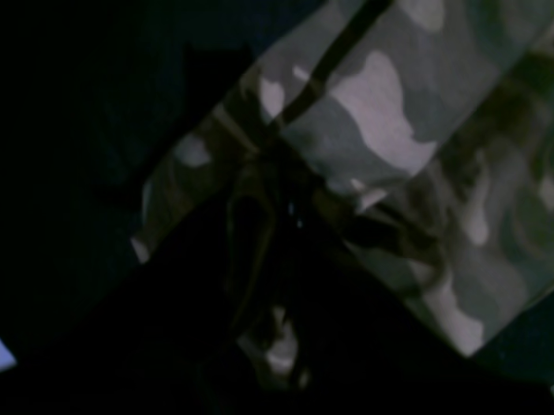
**So how far away from us is the spot at pixel (535, 78) in this picture? Use mm. Number only.**
125

**between the spot at pixel (91, 257) and the spot at pixel (169, 29) which is further from camera**
spot at pixel (91, 257)

**Can you tell me which is farther away, the spot at pixel (105, 95) or the spot at pixel (267, 18)?**
spot at pixel (105, 95)

**How far is the spot at pixel (126, 38) from where the picture was taken? Use mm. Number only.**
165

**I want to know how far the spot at pixel (126, 38) is from the spot at pixel (169, 29). Use mm. Number only.**
26

**what depth is the spot at pixel (124, 169) at
Use mm. Number only.**
189

